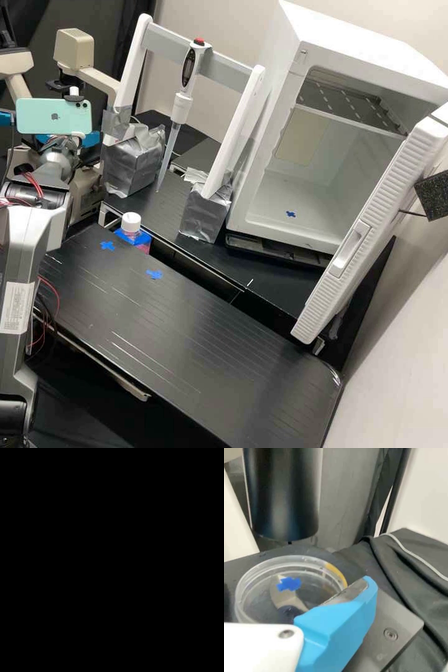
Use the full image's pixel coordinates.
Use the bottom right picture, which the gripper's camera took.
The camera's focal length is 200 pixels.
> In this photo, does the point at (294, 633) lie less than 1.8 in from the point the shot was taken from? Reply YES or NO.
NO
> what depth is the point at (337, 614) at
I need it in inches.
It's roughly 3.2 in from the lens.
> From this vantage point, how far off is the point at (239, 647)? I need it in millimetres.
Around 61 mm.
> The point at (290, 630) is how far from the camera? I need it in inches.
Somewhere near 2.7 in.
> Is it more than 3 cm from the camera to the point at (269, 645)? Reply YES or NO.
YES
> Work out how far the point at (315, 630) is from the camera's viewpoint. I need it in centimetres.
Estimated at 7.1 cm.
